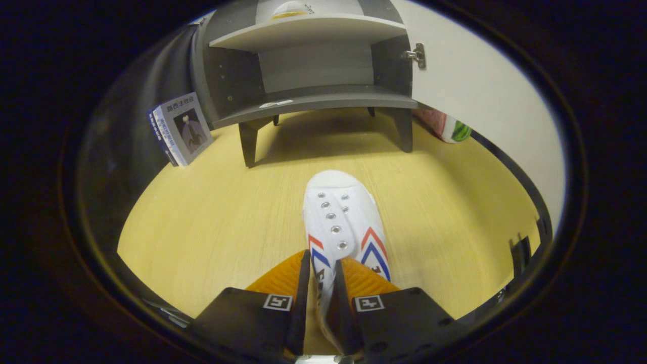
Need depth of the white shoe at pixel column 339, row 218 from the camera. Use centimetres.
Roughly 16.2 centimetres.

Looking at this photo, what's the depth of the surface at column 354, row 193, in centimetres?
Roughly 19.1 centimetres.

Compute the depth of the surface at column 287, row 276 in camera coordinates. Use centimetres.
Roughly 10.1 centimetres.

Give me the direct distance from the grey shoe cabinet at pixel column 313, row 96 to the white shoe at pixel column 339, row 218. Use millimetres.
Roughly 252 millimetres.

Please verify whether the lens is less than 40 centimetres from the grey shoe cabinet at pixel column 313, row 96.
Yes.

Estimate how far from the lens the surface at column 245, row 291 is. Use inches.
Roughly 2.7 inches.

